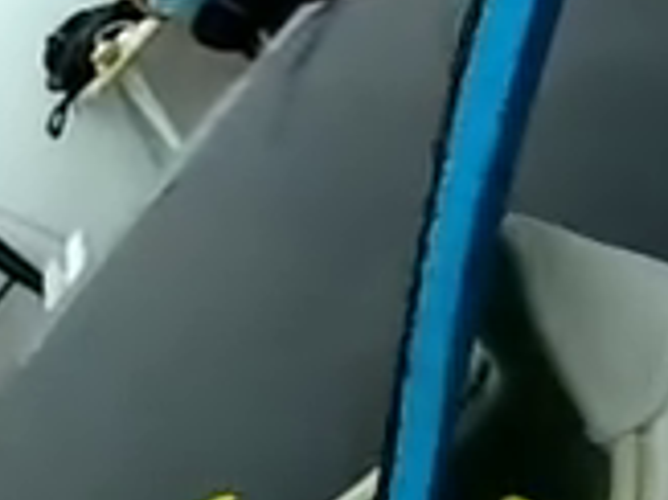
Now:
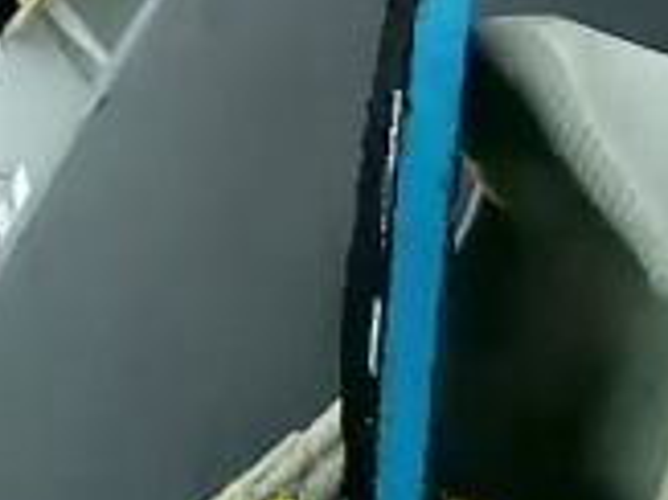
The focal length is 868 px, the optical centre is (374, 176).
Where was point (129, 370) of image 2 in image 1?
[160, 445]
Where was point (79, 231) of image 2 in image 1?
[133, 306]
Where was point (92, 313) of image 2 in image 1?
[132, 387]
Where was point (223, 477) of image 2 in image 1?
out of view
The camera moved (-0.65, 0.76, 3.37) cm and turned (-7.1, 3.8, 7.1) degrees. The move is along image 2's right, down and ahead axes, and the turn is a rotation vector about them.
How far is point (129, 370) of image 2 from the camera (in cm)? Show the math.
Same point in image 1: (160, 445)
Lens distortion: too large to triangulate
Depth by eye ≈ 43.8 cm
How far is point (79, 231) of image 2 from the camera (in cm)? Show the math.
Same point in image 1: (133, 306)
Lens distortion: too large to triangulate
Depth by eye ≈ 64.3 cm
